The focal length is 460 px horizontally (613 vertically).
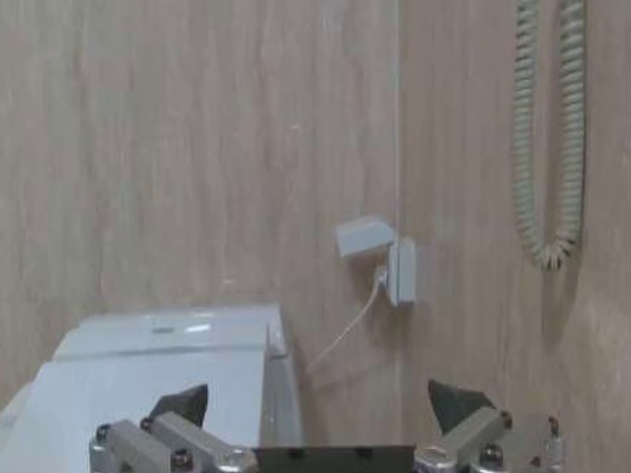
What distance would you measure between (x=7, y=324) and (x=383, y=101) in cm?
96.3

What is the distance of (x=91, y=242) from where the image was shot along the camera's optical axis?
1055mm

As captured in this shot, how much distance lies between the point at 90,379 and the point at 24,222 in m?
0.47

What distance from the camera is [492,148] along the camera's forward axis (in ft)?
1.90

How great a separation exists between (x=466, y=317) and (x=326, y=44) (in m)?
0.60

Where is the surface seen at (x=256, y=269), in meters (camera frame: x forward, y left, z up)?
(1.088, 0.144, -0.059)

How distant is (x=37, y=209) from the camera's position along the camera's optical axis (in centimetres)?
104.3

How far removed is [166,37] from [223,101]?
0.16 metres

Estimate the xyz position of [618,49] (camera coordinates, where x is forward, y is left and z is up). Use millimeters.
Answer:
(360, -231, 107)

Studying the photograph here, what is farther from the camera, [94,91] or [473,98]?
[94,91]

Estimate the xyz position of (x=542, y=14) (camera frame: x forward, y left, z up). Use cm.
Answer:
(42.8, -20.5, 15.1)

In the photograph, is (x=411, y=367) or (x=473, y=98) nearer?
(x=473, y=98)

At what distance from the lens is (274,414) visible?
2.713ft

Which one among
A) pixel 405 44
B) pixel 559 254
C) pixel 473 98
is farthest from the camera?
pixel 405 44

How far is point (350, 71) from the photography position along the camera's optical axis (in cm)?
106.6

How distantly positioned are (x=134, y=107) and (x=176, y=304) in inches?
13.96

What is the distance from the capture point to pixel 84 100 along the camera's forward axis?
1.03 m

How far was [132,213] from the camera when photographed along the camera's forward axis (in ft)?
3.47

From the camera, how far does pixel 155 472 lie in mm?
125

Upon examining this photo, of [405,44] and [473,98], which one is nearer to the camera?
[473,98]

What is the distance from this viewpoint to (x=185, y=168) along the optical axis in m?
1.06

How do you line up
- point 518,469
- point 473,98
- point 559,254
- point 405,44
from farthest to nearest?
1. point 405,44
2. point 473,98
3. point 559,254
4. point 518,469

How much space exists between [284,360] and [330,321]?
0.23 m
